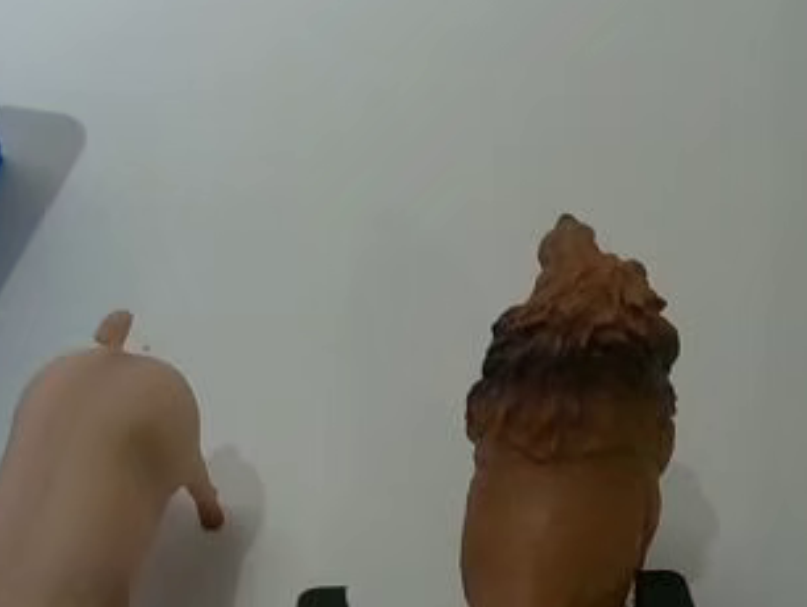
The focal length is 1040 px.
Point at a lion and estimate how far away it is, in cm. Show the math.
Location: (549, 515)
Opposite edges: (464, 515), (653, 540)
Size in the image = √((653 − 464)² + (540 − 515)²) = 191 px
Physical size ≈ 3.0 cm
Depth = focal length × physical size ÷ size in the image = 1040 × 3.0 ÷ 191 = 16.3 cm
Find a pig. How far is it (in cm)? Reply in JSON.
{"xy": [46, 566], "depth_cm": 16.0}
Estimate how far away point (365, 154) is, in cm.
28.6
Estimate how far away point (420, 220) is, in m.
0.269
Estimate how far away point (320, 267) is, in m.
0.261
